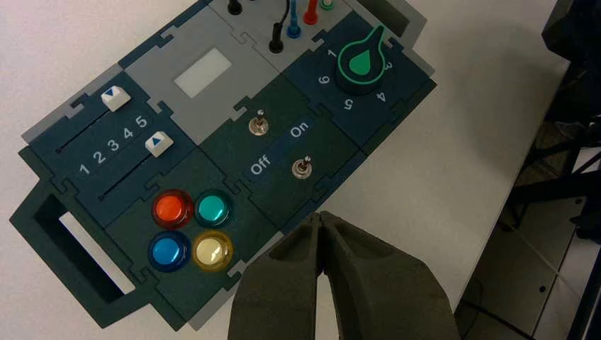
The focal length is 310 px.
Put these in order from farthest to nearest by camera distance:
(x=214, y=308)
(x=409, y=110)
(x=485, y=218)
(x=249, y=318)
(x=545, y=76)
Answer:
(x=545, y=76)
(x=485, y=218)
(x=409, y=110)
(x=214, y=308)
(x=249, y=318)

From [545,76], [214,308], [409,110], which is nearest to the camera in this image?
[214,308]

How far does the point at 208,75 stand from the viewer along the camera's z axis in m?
0.275

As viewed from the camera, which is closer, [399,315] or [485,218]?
[399,315]

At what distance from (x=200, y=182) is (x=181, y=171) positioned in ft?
0.064

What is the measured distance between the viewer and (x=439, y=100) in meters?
0.375

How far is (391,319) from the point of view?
0.227 feet

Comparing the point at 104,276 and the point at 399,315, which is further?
the point at 104,276

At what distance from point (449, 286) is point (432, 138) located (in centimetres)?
16.9

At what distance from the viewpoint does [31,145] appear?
25.3cm

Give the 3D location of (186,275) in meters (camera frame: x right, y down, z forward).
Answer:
(-0.090, 0.081, 0.241)

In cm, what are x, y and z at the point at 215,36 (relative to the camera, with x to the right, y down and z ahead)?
(-7.9, -12.6, 28.3)

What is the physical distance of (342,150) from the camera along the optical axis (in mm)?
269

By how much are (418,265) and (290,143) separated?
19.5 cm

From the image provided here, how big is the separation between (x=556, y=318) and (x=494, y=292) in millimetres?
81

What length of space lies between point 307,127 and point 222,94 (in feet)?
0.266

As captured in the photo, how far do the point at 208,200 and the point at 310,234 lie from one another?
6.16 inches

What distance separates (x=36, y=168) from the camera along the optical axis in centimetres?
25.0

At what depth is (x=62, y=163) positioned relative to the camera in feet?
0.826

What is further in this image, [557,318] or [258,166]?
[557,318]

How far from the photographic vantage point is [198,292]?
24.0 cm

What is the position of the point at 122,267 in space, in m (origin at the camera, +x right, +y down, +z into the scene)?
(-0.140, 0.075, 0.240)

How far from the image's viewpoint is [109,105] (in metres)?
0.253
